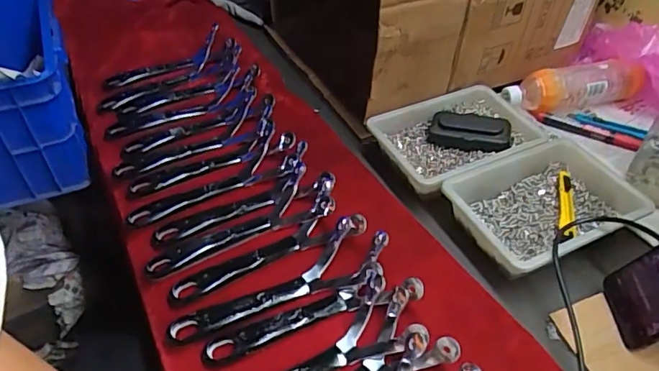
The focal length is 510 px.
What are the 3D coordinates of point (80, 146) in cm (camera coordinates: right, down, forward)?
(-38.9, -6.1, 80.0)

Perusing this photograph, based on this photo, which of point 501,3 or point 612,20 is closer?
point 501,3

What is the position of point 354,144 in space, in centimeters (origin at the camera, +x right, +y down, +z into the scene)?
(3.5, -5.9, 72.8)

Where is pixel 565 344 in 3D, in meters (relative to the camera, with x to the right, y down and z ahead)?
(0.235, 0.159, 0.510)

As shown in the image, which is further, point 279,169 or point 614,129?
point 614,129

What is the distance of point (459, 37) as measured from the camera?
0.692 m

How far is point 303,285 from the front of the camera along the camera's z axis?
554 millimetres

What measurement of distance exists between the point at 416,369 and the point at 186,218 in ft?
1.043

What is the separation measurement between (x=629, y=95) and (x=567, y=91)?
0.407 feet

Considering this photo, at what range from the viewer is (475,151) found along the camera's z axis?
68.8cm

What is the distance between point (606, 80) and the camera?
770 mm

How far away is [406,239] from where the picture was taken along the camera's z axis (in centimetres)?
57.9

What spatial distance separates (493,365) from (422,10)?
42.0 cm

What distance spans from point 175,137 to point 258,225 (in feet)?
0.708

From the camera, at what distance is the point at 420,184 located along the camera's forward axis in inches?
24.36

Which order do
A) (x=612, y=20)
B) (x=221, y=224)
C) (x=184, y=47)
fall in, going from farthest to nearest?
(x=184, y=47)
(x=612, y=20)
(x=221, y=224)

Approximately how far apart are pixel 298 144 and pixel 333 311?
0.770ft

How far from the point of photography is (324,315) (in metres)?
0.527

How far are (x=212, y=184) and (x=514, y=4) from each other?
47.2cm

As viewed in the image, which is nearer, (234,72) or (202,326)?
(202,326)

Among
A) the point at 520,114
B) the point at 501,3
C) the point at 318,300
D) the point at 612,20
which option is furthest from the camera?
the point at 612,20

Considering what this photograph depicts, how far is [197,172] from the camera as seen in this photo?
679 mm

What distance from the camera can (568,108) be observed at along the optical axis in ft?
2.543
